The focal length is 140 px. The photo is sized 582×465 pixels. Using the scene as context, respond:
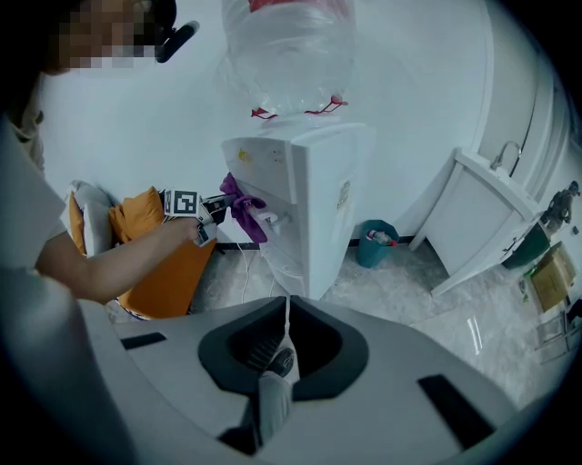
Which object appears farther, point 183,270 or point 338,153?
point 183,270

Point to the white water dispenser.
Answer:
(314, 205)

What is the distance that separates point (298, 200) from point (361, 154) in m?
0.21

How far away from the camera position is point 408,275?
798 millimetres

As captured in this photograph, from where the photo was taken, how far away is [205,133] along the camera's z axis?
19.08 inches

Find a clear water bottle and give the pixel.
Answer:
(286,55)

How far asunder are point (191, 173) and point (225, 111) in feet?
1.26

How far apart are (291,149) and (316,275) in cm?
38.3

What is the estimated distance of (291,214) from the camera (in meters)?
0.29

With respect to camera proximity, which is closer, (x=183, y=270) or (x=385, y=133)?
(x=385, y=133)

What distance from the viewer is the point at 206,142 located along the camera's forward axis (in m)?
0.51

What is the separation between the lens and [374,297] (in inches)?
29.52

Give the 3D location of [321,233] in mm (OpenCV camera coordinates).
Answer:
(64, 8, 305)

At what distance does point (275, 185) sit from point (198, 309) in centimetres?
104.9

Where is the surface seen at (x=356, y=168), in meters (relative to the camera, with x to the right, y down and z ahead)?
(0.150, -0.146, 0.290)

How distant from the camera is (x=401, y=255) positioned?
910mm

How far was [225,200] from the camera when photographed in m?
0.36

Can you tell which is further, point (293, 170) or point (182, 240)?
point (182, 240)

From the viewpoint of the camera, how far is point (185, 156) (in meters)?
0.55
